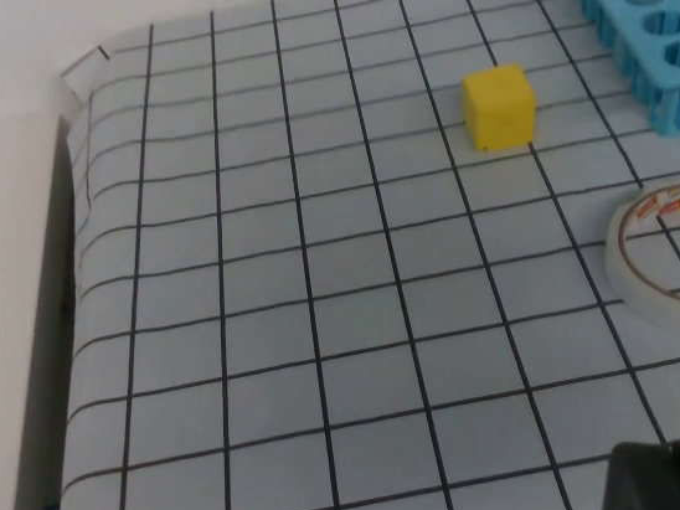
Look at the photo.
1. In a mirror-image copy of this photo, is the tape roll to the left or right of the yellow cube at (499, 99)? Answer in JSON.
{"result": "left"}
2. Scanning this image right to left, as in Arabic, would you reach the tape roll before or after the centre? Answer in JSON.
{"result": "before"}
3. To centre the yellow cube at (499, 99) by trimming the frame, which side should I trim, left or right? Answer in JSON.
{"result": "left"}
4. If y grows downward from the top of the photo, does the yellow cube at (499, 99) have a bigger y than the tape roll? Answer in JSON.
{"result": "no"}
